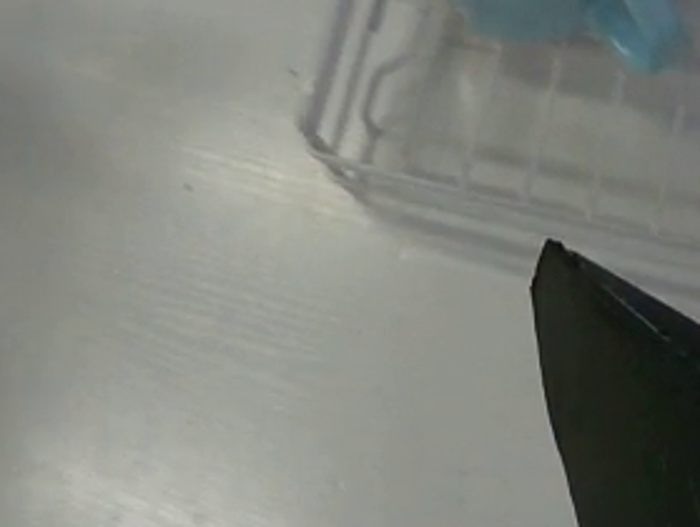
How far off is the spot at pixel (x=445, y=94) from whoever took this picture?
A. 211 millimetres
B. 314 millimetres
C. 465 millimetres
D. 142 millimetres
C
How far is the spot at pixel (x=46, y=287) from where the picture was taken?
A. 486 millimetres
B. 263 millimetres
A
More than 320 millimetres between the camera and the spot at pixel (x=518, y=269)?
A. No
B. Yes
B
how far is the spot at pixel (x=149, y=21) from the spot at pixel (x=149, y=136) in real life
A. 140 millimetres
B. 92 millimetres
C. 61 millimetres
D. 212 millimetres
C
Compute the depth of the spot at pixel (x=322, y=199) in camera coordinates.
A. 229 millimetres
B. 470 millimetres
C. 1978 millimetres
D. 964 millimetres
B
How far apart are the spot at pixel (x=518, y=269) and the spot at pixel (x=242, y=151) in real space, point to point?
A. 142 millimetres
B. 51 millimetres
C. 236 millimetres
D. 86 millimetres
A
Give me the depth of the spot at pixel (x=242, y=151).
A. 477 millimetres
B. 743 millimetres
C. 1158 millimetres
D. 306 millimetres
A
